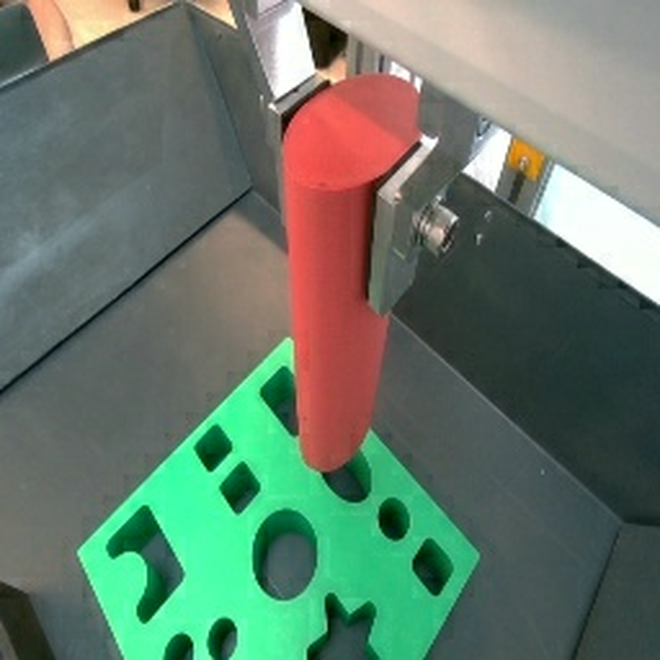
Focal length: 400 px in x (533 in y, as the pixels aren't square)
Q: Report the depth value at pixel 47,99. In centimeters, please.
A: approximately 44 centimeters
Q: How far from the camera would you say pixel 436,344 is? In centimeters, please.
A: approximately 46 centimeters
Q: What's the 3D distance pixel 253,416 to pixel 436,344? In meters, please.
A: approximately 0.22 meters
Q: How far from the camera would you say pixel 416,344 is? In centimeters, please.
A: approximately 47 centimeters
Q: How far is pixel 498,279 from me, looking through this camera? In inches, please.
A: approximately 15 inches
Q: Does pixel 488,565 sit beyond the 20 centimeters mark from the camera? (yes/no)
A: yes
